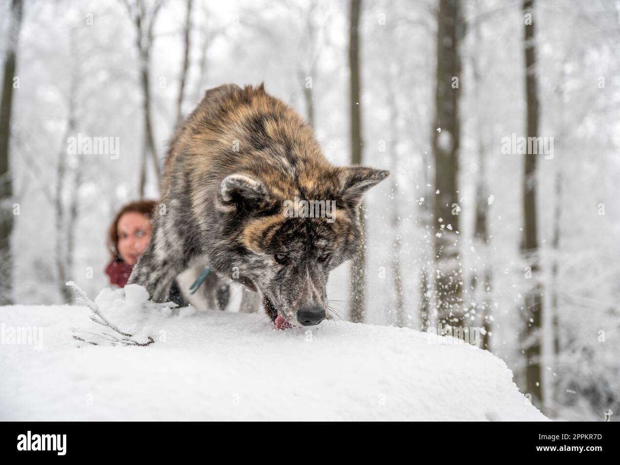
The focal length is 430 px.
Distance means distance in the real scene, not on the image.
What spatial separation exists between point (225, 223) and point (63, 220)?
1848cm

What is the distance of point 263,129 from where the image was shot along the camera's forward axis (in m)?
3.76

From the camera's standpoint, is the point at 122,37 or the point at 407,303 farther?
the point at 122,37

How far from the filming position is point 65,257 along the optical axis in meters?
17.3

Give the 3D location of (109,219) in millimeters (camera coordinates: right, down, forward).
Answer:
(-10866, -723, 23315)

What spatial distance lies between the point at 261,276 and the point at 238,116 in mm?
1591

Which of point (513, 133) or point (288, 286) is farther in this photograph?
point (513, 133)

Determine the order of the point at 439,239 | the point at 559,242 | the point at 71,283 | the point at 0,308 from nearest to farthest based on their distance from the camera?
1. the point at 71,283
2. the point at 0,308
3. the point at 439,239
4. the point at 559,242

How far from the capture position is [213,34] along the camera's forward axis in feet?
43.8

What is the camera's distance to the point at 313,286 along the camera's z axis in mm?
3012

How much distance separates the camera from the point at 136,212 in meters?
6.08

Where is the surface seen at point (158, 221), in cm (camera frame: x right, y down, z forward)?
(-140, -11, 398)

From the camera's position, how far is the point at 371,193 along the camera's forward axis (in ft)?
20.8

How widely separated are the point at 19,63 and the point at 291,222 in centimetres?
1725

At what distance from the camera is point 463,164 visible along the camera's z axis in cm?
1843

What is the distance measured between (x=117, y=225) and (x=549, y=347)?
13.9 metres

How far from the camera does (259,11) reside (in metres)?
15.4

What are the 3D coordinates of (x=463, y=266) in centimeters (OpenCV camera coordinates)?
(259, 58, 728)

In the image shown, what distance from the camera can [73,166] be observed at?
19.4 meters

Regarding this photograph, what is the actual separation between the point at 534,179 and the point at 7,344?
9752 millimetres

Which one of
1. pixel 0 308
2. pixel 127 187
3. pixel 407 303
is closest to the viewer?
pixel 0 308

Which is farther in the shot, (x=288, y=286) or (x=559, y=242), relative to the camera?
(x=559, y=242)

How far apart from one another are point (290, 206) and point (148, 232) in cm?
366
